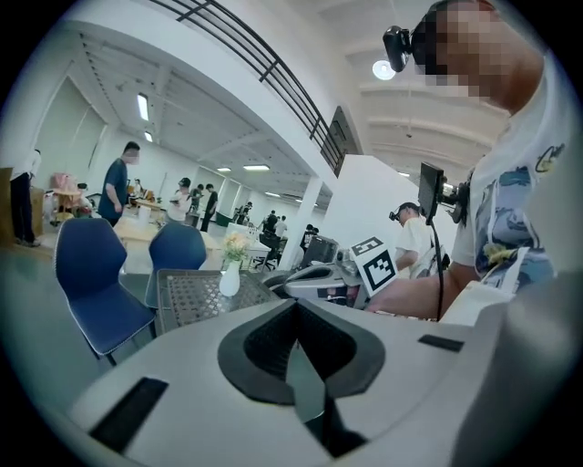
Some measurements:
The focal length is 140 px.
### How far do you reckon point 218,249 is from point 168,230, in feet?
3.4

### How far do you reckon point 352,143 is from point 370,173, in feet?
11.0

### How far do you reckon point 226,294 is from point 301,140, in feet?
8.9

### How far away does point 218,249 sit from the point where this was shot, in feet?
6.0

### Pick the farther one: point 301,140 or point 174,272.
point 301,140

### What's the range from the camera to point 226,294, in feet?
2.1

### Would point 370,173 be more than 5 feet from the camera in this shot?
Yes.

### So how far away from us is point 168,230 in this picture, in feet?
2.8

